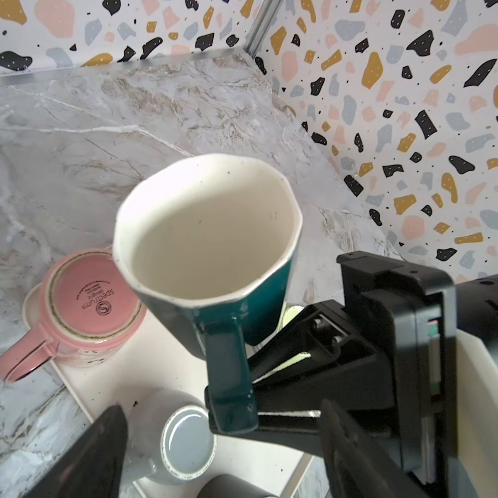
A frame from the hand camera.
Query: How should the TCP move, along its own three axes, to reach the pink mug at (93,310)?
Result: 4.3 in left, then 2.0 in down, then 5.3 in forward.
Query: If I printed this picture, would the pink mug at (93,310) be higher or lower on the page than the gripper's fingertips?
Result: Higher.
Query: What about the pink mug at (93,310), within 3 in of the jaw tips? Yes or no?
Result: No.
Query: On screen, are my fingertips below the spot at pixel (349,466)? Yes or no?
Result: No.
